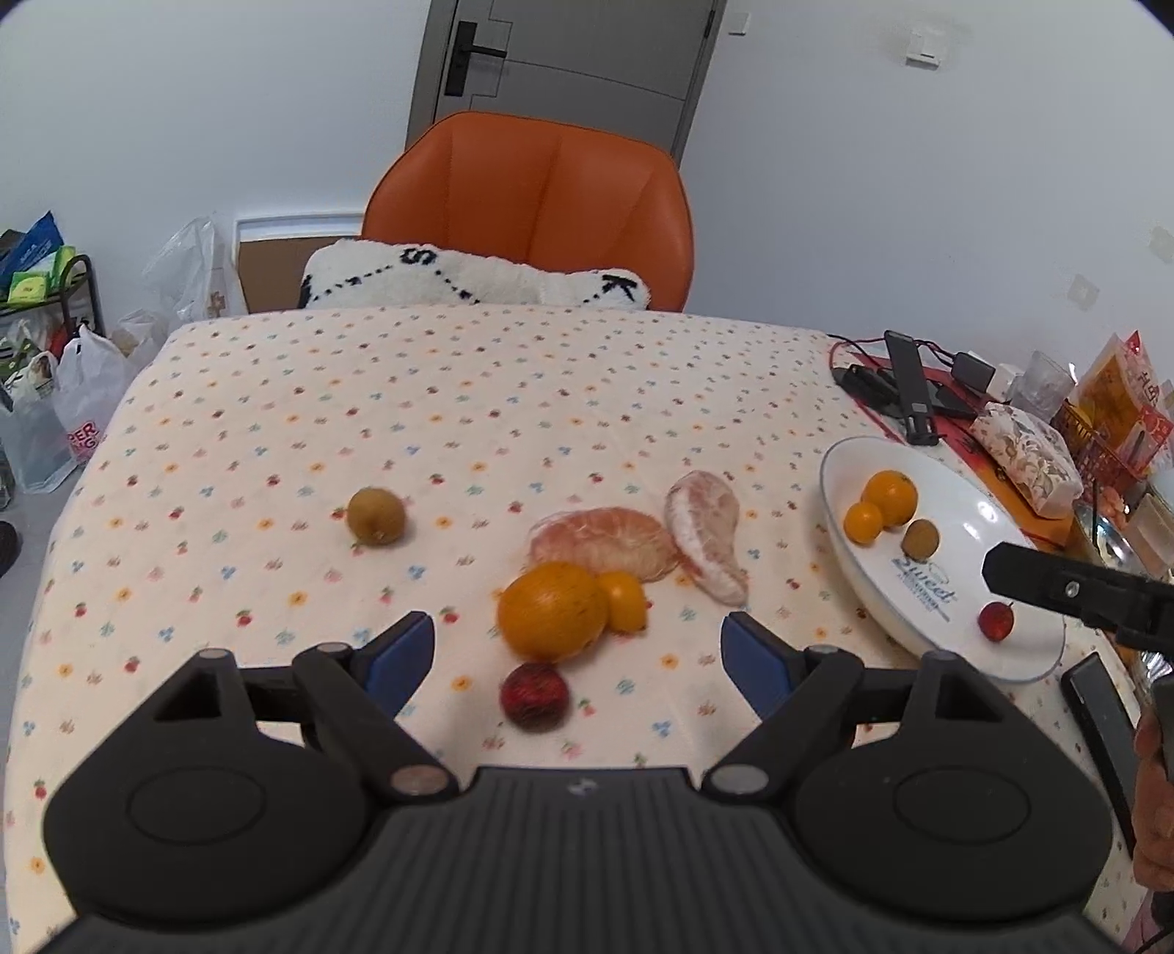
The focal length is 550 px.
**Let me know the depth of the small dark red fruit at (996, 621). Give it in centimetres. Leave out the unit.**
25.9

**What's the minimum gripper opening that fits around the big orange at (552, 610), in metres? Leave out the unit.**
0.041

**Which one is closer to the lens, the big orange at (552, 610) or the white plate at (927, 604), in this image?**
big orange

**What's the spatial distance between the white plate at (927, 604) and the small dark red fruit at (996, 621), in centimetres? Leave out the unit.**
5.2

